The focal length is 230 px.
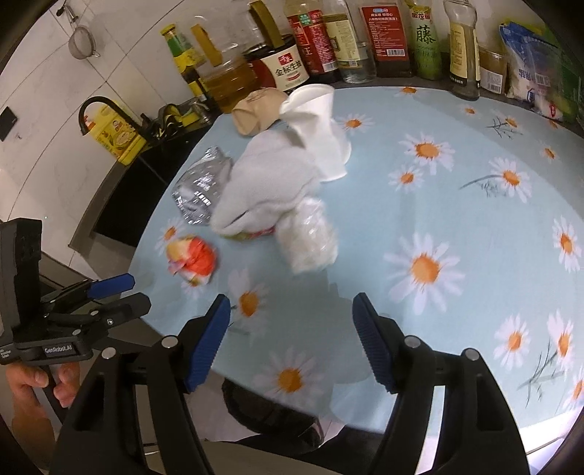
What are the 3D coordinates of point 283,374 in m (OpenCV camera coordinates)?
(-0.005, 0.100, 0.149)

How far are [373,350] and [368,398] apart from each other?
0.239 ft

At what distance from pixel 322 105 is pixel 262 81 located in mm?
259

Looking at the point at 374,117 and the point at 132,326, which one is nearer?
the point at 374,117

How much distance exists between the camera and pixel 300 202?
0.520 ft

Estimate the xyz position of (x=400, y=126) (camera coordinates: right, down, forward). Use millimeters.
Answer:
(134, -139, 221)

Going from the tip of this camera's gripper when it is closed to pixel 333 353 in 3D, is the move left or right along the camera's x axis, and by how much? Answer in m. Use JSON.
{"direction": "right", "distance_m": 0.031}

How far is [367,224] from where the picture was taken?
0.598 feet

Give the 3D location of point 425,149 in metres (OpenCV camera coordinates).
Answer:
(0.146, -0.099, 0.193)

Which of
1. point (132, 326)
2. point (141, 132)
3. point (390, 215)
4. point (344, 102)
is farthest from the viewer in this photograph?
point (132, 326)

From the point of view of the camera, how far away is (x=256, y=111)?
277mm

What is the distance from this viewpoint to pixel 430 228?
0.517ft

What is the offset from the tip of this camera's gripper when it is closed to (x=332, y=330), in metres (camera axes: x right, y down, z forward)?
(0.031, 0.028, 0.024)

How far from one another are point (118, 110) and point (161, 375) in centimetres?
74.0

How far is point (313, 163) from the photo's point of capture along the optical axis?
172 mm

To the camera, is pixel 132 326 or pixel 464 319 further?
pixel 132 326

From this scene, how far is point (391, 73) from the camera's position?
27.6 centimetres

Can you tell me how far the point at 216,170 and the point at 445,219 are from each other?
236mm

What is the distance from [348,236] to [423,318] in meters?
0.090

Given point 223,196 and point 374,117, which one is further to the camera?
point 374,117

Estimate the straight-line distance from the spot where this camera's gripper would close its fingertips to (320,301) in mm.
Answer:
45

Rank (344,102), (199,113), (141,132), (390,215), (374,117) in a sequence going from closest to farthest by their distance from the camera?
(390,215)
(374,117)
(344,102)
(199,113)
(141,132)

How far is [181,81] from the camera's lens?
454 millimetres

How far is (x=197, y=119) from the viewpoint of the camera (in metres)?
0.465

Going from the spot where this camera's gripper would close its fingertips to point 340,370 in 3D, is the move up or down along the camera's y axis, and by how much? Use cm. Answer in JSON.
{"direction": "down", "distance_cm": 5.4}

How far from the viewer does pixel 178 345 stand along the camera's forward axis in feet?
0.231

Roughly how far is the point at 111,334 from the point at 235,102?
0.927 metres
